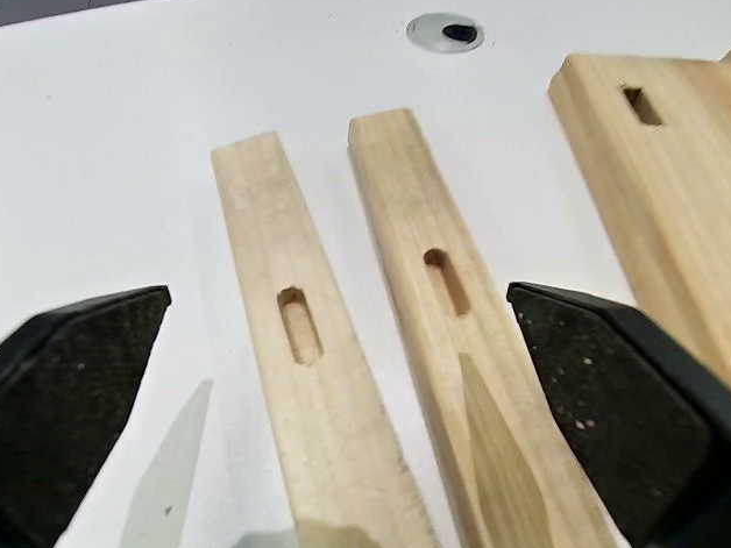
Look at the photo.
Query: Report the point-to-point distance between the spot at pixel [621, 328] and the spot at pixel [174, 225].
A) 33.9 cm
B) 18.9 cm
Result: B)
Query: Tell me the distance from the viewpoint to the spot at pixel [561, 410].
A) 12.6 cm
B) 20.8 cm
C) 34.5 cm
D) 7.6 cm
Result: D)
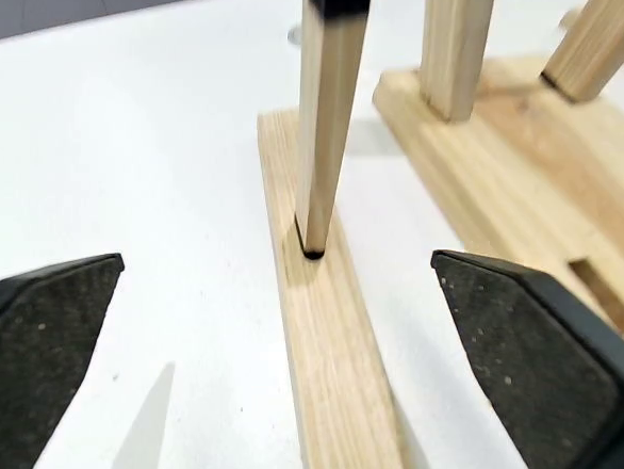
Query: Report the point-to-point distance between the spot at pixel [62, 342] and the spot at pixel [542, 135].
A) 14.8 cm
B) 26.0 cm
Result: B)
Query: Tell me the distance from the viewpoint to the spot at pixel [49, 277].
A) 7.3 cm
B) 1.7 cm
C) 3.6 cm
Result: A)
